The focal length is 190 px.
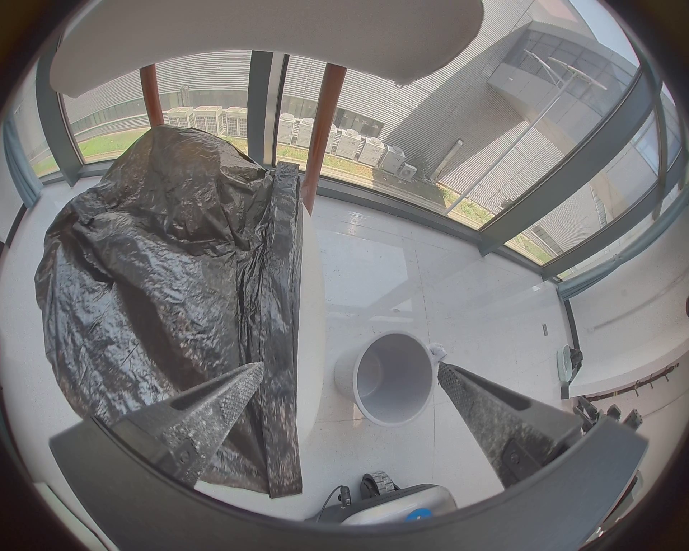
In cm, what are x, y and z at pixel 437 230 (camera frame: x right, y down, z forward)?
(60.2, -29.8, 112.1)

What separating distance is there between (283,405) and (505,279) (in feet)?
5.613

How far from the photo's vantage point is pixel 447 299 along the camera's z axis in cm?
91.2

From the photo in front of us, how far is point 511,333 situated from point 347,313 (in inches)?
48.83

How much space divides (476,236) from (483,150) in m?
0.651

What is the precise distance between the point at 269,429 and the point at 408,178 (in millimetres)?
1035

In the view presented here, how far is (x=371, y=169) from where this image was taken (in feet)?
2.681

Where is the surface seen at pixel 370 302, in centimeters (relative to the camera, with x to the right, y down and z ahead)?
(10.4, 10.7, 75.2)

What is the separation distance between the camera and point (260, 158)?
580 mm

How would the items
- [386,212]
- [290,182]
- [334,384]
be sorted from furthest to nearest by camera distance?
[386,212], [334,384], [290,182]

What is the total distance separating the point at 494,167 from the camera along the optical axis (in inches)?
28.36

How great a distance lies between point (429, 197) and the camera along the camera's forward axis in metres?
0.952

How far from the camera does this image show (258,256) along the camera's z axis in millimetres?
189

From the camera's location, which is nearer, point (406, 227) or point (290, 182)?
point (290, 182)

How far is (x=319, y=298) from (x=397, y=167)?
0.847 metres

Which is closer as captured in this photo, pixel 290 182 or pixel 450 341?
pixel 290 182

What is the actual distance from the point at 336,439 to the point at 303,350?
1.772 feet

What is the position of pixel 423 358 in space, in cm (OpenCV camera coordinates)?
(20.3, 21.1, 43.5)

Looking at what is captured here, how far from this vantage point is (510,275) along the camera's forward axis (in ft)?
4.121

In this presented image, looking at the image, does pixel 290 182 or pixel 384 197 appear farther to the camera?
pixel 384 197

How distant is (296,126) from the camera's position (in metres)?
0.625

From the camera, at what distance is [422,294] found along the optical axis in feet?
2.848

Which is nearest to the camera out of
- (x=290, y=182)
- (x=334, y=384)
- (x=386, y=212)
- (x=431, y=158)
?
(x=290, y=182)
